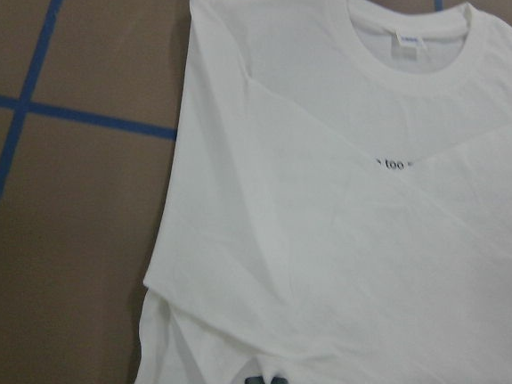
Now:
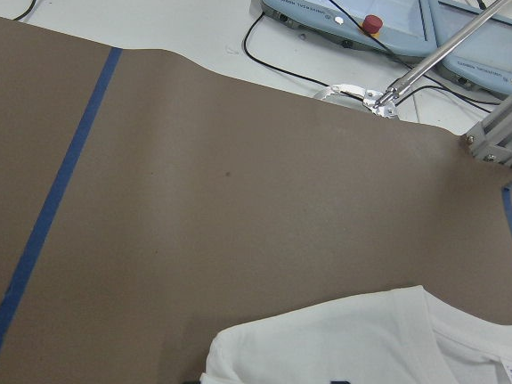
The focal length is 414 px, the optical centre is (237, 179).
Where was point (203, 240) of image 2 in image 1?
out of view
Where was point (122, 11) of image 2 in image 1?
out of view
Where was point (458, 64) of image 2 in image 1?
out of view
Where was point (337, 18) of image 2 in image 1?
out of view
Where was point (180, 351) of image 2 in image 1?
[173, 7]
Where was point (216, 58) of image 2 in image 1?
out of view
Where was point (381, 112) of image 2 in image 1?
out of view
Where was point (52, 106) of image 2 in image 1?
out of view
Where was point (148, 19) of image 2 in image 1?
out of view
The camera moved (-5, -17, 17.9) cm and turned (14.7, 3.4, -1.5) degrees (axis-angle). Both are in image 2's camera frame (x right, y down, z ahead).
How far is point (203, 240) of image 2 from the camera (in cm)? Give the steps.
In image 1: out of view, so can't triangulate
Depth ≈ 30.3 cm
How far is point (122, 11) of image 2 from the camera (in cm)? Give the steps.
In image 1: out of view, so can't triangulate
Depth ≈ 58.3 cm
